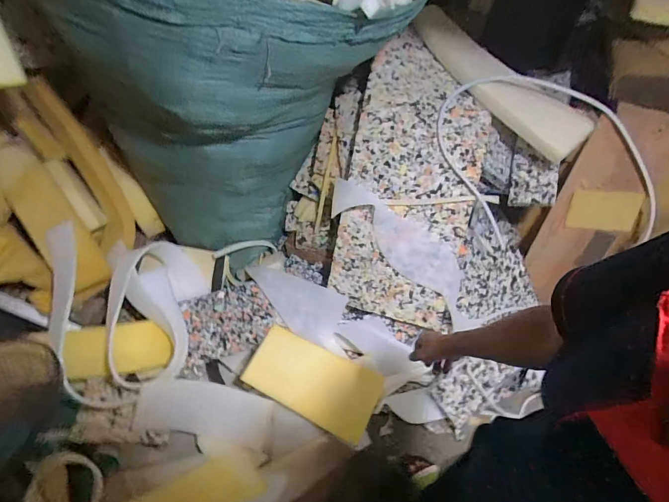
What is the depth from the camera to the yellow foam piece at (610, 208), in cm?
125.8
